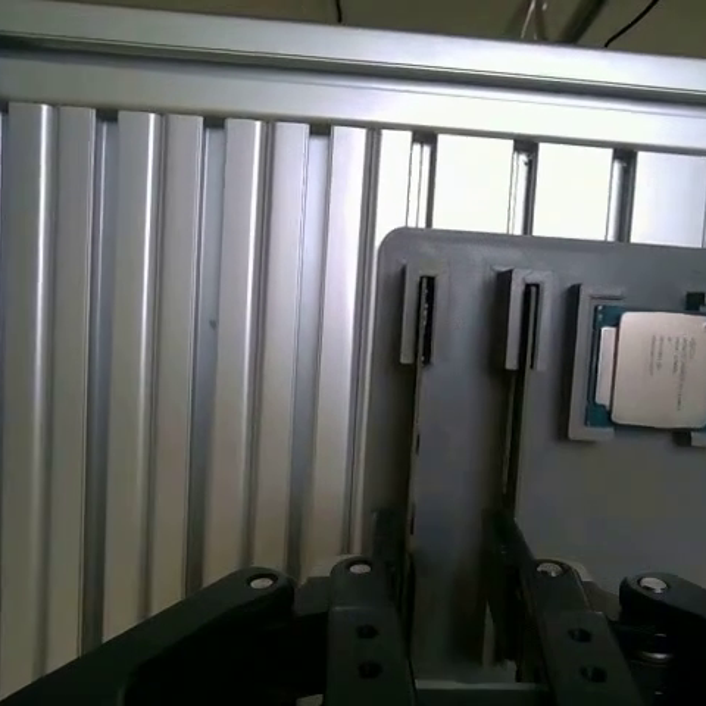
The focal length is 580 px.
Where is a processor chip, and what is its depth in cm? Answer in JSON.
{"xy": [665, 352], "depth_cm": 21.1}
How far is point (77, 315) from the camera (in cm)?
22.2
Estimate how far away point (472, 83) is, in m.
0.226
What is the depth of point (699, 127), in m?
0.228
